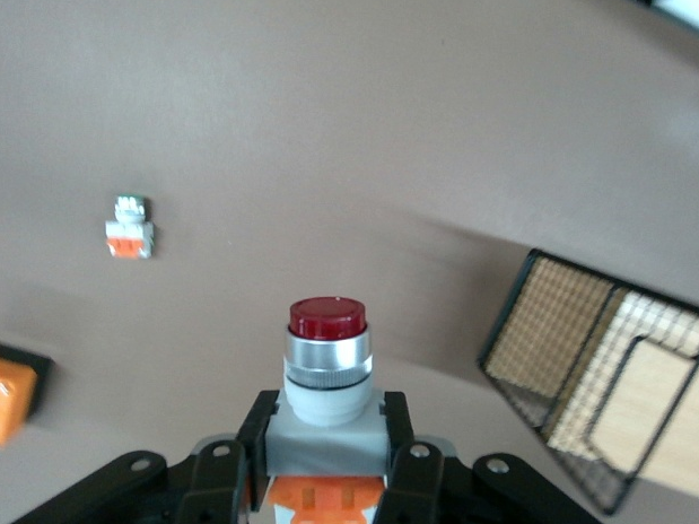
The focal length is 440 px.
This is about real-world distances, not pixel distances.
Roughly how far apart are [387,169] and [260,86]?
16.0 cm

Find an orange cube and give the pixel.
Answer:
(8, 398)

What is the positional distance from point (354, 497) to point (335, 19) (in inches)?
17.72

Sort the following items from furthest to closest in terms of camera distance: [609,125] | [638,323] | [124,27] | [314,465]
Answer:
[609,125]
[124,27]
[638,323]
[314,465]

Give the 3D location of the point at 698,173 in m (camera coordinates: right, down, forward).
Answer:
(0.409, -0.104, 0.501)

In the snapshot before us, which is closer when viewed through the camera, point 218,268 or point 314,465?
point 314,465

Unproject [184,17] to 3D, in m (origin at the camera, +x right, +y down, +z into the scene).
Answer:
(-0.165, -0.245, 0.440)

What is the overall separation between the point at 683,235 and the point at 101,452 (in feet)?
2.467

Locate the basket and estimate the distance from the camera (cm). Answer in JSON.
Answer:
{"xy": [558, 340], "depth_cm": 41.1}

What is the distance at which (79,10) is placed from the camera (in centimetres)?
43.4

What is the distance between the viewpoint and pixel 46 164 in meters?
0.461

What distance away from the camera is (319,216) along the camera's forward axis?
488mm

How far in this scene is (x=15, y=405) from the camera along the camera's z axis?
1.494ft

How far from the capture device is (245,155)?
0.471 metres

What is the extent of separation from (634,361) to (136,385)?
1.669 feet

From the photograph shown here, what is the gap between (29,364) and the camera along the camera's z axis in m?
0.491

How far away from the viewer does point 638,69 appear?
475 mm

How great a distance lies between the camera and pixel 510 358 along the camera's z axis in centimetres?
47.9

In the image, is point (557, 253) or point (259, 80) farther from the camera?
point (557, 253)
